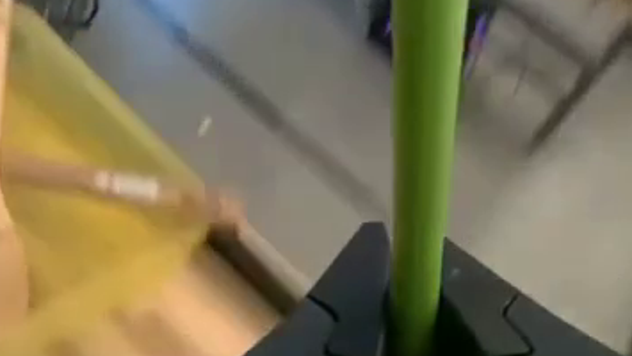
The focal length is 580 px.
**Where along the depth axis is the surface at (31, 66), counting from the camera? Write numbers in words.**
forty-six centimetres

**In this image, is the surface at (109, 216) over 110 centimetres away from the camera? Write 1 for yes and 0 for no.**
0

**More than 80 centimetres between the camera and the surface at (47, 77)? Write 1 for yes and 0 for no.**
0

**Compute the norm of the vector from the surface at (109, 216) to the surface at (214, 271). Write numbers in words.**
nine centimetres

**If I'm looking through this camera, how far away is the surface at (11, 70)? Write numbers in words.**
forty-seven centimetres

